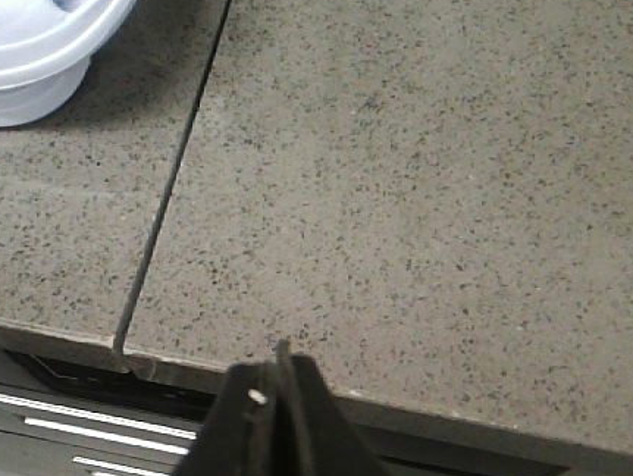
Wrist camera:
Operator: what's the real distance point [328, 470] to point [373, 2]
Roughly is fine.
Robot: I'd say 34 cm.
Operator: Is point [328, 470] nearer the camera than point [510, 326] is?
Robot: Yes.
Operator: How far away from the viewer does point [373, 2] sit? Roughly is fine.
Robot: It's 39 cm away.
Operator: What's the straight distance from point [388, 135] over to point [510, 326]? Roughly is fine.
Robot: They're about 10 cm apart.
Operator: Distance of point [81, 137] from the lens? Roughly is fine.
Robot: Its depth is about 34 cm.
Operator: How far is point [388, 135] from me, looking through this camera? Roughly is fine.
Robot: Looks like 35 cm.
